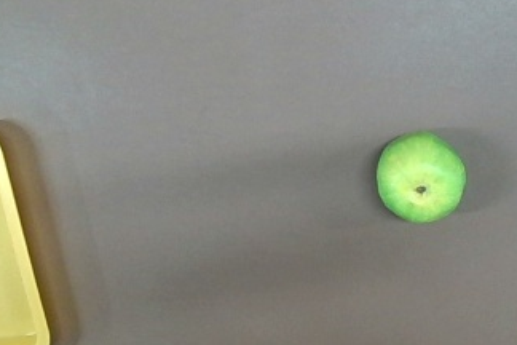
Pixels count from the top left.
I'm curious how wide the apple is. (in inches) 2.9 in
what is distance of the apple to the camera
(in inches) 20.3 in
